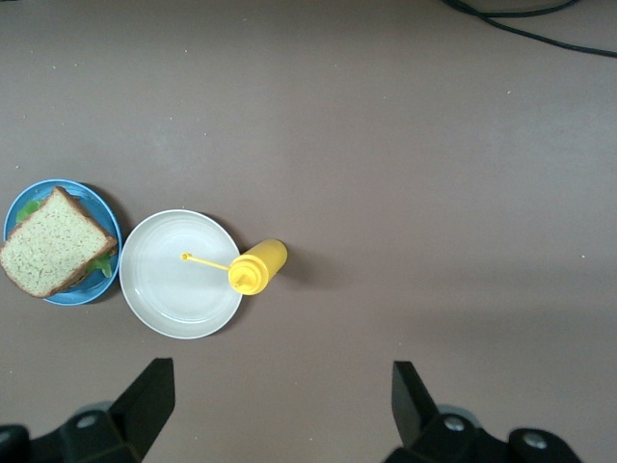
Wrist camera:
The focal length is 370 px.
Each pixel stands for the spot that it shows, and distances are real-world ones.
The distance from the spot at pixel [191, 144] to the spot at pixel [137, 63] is 14.4 cm.
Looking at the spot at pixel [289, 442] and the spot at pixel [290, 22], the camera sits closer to the spot at pixel [290, 22].
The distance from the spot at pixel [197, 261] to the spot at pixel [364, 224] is 26.1 cm.
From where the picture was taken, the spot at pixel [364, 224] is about 54.0 cm away.
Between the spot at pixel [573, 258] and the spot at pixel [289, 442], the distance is 50.8 cm.
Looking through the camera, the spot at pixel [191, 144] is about 55.7 cm away.
